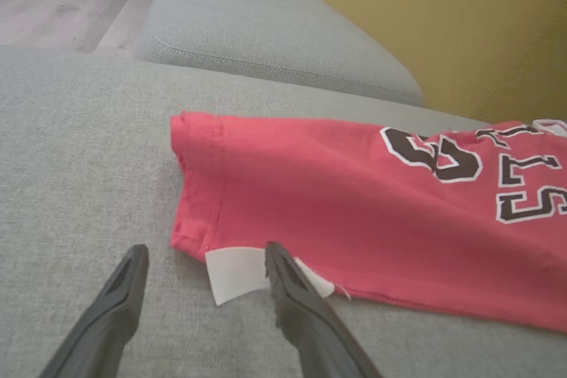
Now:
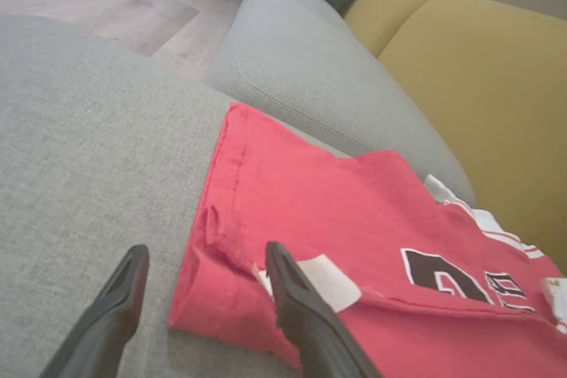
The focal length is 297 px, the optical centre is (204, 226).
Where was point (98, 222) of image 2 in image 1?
[8, 174]
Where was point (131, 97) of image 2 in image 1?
[33, 82]
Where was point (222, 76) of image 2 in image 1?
[143, 48]
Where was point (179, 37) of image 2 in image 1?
[112, 30]
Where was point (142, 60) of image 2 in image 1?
[45, 52]
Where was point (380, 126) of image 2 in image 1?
[305, 48]
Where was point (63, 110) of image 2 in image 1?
out of view
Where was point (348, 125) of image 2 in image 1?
[272, 56]
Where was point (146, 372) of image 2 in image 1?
[55, 258]
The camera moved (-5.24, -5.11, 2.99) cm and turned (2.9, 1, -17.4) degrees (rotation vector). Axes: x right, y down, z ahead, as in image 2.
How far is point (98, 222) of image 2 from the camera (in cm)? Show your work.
Same point in image 1: (8, 174)
Lens distortion: small
Corrected for the turn = (8, 174) rotated by (-2.9, -1, 17.4) degrees = (25, 132)
Parallax in y = 132 − 222 = -90 px
Pixels from centre = 132 − 226 = -94 px
Depth = (focal length × move down − pixels from centre × move ahead) ÷ parallax = (297 × (-5.11) − (-94) × 2.99) ÷ (-90) = (-1517.67 − (-281.06)) ÷ (-90) = -1236.61 ÷ (-90) = 13.7 cm
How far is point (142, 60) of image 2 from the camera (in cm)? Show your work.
Same point in image 1: (45, 52)
Lens distortion: small
Corrected for the turn = (45, 52) rotated by (-2.9, -1, 17.4) degrees = (99, 31)
Parallax in x = 99 − 142 = -43 px
Pixels from centre = 99 − 204 = -105 px
Depth = (focal length × move right − pixels from centre × move ahead) ÷ parallax = (297 × (-5.24) − (-105) × 2.99) ÷ (-43) = (-1556.28 − (-313.95)) ÷ (-43) = -1242.33 ÷ (-43) = 28.9 cm
